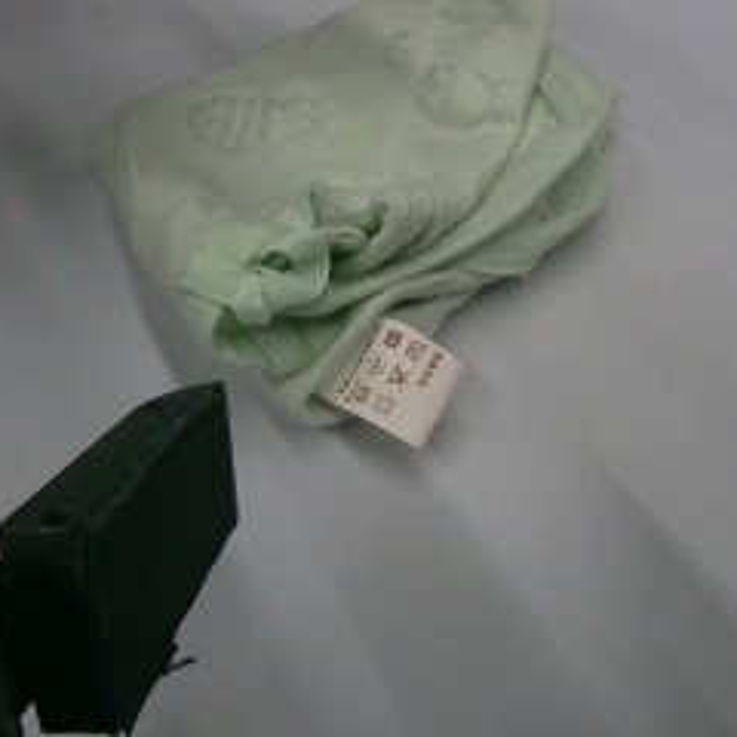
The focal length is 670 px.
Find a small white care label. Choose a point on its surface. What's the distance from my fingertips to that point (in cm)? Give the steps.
Where the fingertips would meet: at (496, 406), depth ≈ 11.2 cm
Small white care label: at (394, 382), depth ≈ 14.4 cm
Forward = object depth − fingertip depth = 14.4 − 11.2 = 3.2 cm
Right of the fingertips ≈ -1.9 cm
Down from the fingertips ≈ -0.3 cm
Total distance = √(forward² + right² + down²) = √(3.2² + (-1.9)² + (-0.3)²) = 3.7 cm
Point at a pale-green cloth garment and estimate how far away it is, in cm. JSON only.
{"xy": [360, 176], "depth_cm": 16.6}
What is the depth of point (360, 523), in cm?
13.2
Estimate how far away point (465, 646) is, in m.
0.115
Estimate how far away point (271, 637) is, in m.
0.120
